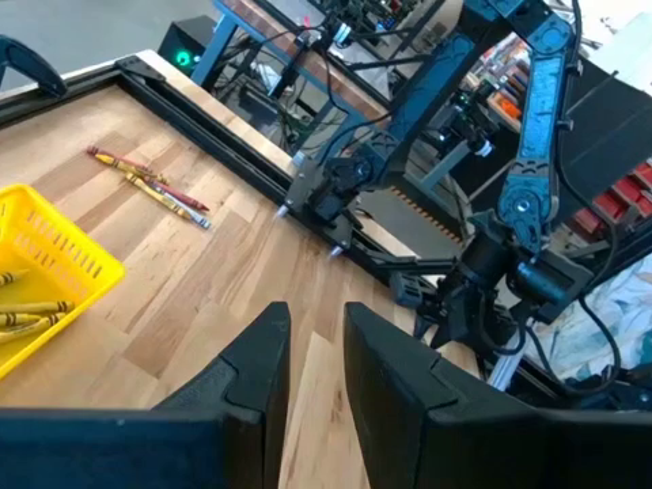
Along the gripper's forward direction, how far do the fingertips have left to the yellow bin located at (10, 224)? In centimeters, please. 24.7 centimeters
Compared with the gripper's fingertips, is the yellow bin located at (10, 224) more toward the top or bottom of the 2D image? Top
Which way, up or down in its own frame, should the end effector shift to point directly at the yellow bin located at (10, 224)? Down
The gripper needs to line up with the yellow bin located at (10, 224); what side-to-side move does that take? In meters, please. Left: 0.233 meters
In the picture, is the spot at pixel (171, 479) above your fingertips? No
